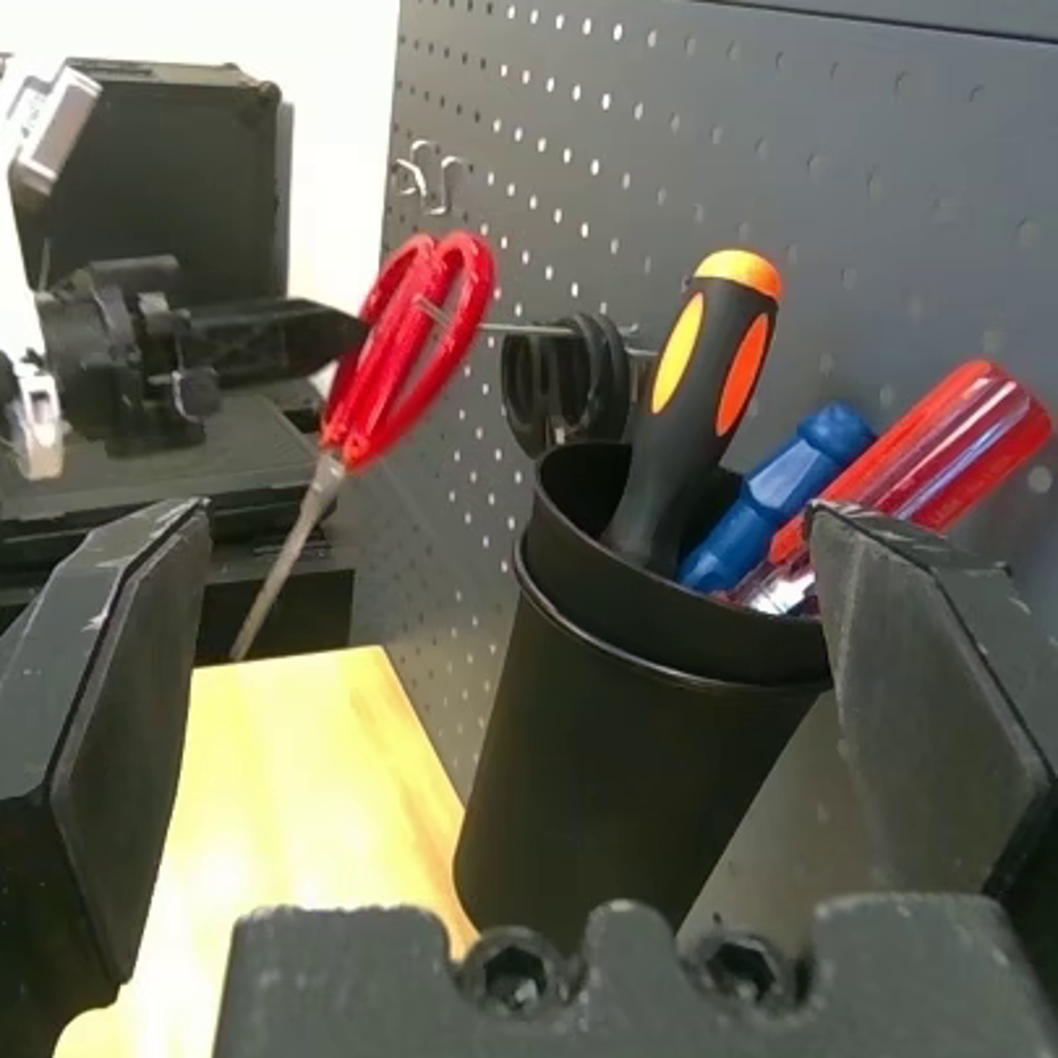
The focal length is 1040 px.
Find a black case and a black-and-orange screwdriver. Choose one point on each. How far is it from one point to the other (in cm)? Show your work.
Black case: pixel (176, 171), depth ≈ 147.1 cm
Black-and-orange screwdriver: pixel (711, 359), depth ≈ 25.4 cm
Difference across the image ≈ 59.1 cm
Depth difference = 147.1 - 25.4 = 121.7 cm
Distance = sqrt(difference across the image^2 + depth difference^2) = sqrt(59.1^2 + 121.7^2) = 135.3 cm
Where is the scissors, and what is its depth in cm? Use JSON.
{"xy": [374, 406], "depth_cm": 35.6}
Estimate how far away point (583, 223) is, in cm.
41.3
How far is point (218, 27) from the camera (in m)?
1.841
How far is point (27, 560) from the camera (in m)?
0.915
